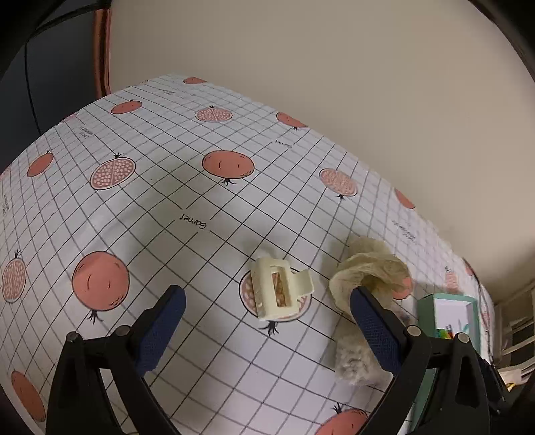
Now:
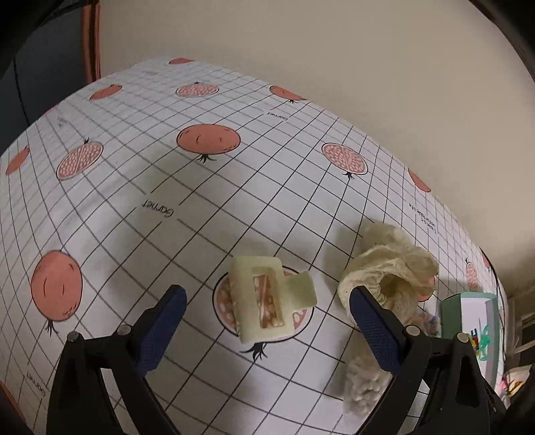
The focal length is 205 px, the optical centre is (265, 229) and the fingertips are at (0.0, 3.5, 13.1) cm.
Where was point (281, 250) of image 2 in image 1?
[287, 256]
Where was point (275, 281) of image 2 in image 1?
[285, 277]
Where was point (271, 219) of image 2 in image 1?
[280, 232]
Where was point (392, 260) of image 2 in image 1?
[370, 263]
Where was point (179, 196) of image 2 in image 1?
[209, 213]
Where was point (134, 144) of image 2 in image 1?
[165, 164]
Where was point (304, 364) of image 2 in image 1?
[305, 340]
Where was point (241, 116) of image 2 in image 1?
[254, 144]
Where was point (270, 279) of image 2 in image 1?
[280, 276]
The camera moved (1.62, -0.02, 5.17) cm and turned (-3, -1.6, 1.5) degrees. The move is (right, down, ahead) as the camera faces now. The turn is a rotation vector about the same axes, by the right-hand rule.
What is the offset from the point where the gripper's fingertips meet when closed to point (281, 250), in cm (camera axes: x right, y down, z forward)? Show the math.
Same point in image 1: (287, 256)
Lens distortion: small
Corrected for the turn = (287, 256) rotated by (3, 1.6, -1.5) degrees = (293, 245)
Parallax in x = 293 - 281 = 12 px
Pixels from centre = 293 - 265 = 28 px
Depth = (focal length * move right - pixels from centre * move ahead) / parallax = (205 * 1.62 - 28 * 5.17) / 12 = (332.1 - 144.76) / 12 = 187.34 / 12 = 15.6 cm
Right of the camera = (x - centre x) * depth / focal length = (281 - 265) * 15.6 / 205 = 1.2 cm
Down from the camera = (y - centre y) * depth / focal length = (250 - 229) * 15.6 / 205 = 1.6 cm
From the fingertips = (right, down, depth) - fingertips = (1.2, 1.6, 15.6) - (0.0, 3.5, 13.1) = (1.2, -1.9, 2.5) cm
If I closed now, would that point be between the fingertips? no
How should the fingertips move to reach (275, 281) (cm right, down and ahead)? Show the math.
Same point in image 1: (285, 277)
Lens distortion: small
Corrected for the turn = (285, 277) rotated by (3, 1.6, -1.5) degrees = (292, 265)
Parallax in x = 292 - 275 = 17 px
Pixels from centre = 292 - 265 = 27 px
Depth = (focal length * move right - pixels from centre * move ahead) / parallax = (205 * 1.62 - 27 * 5.17) / 17 = (332.1 - 139.59) / 17 = 192.51 / 17 = 11.3 cm
Right of the camera = (x - centre x) * depth / focal length = (275 - 265) * 11.3 / 205 = 0.6 cm
Down from the camera = (y - centre y) * depth / focal length = (281 - 229) * 11.3 / 205 = 2.9 cm
From the fingertips = (right, down, depth) - fingertips = (0.6, 2.9, 11.3) - (0.0, 3.5, 13.1) = (0.6, -0.6, -1.8) cm
If I closed now, would that point be between the fingertips? yes
